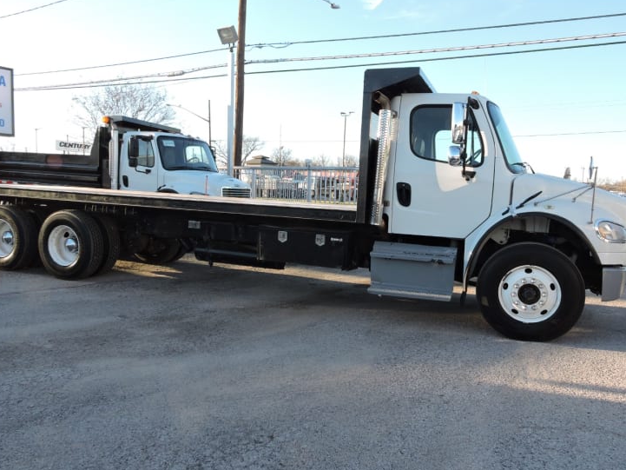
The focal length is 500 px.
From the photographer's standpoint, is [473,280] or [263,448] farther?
[473,280]

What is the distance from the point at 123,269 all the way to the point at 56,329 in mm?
3877

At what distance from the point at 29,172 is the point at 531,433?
37.8ft

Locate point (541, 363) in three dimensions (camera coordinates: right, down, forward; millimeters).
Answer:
(2135, 1201, 4636)

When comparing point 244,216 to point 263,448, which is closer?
point 263,448

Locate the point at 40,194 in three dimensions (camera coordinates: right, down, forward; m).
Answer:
(-4.39, -0.66, 8.13)

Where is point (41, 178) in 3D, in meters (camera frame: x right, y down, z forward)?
(-6.04, -1.25, 11.20)

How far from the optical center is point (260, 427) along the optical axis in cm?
328

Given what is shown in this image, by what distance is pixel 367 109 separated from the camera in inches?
224

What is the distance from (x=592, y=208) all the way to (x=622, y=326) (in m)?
1.92

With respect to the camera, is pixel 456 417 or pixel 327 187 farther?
pixel 327 187

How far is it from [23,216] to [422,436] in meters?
7.80

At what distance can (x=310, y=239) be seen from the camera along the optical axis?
21.2 feet

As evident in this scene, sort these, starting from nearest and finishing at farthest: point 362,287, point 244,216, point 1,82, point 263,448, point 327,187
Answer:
point 263,448 → point 244,216 → point 362,287 → point 327,187 → point 1,82

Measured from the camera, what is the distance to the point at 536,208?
5375 millimetres

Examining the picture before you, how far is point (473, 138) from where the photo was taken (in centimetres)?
564

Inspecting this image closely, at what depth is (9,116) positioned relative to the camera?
18.4 m

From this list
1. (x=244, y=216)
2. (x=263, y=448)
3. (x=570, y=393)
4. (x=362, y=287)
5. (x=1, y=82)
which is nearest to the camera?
(x=263, y=448)

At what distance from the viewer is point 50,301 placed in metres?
6.64

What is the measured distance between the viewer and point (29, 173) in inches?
446

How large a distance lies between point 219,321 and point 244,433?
2769 mm

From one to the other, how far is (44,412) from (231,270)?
611 cm

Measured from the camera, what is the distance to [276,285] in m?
8.24
